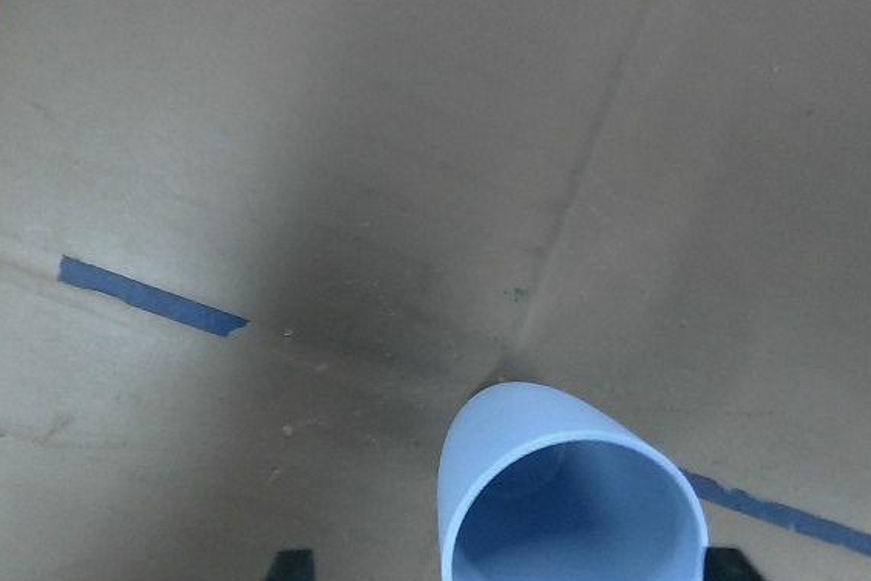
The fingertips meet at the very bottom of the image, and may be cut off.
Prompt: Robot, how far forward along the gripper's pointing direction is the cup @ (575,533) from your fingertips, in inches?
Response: 4.4 in

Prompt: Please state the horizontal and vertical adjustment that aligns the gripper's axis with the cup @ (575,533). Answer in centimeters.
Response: 3.3 cm right, then 4.3 cm down

